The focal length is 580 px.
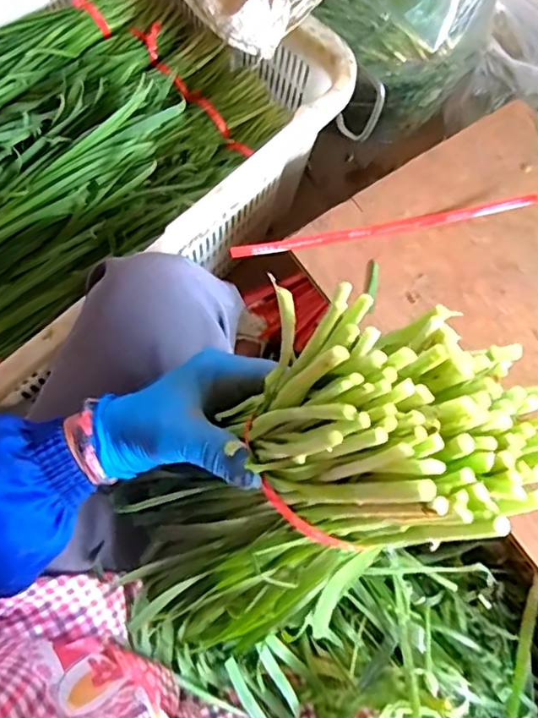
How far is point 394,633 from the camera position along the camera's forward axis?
1.865ft

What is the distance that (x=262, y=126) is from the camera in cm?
75.0

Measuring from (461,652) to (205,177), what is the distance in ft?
1.798

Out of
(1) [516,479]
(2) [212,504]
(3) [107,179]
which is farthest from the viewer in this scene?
(3) [107,179]

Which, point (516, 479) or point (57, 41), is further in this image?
point (57, 41)

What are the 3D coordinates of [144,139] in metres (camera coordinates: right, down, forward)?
(-0.148, -0.260, 0.633)

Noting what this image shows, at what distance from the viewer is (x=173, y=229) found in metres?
0.580

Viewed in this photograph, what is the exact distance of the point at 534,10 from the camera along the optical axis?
2.982 feet

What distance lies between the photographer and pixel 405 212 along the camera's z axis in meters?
0.664

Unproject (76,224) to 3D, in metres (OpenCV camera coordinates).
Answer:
(-0.223, -0.157, 0.625)

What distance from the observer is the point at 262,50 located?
2.159 ft

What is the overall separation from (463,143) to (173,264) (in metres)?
0.425

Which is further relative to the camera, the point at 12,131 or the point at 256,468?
the point at 12,131

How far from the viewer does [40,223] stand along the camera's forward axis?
62.0cm

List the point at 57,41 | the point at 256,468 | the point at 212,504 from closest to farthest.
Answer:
the point at 256,468 < the point at 212,504 < the point at 57,41

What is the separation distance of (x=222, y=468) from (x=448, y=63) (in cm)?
69.1

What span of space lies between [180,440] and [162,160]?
44.2 cm

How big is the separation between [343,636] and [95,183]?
1.679ft

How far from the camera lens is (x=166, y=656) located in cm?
48.3

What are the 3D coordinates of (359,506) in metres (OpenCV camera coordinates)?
(0.035, 0.057, 0.259)

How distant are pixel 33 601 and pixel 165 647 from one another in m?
0.112

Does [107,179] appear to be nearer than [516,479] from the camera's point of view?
No

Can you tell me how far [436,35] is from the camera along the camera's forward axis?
0.673m
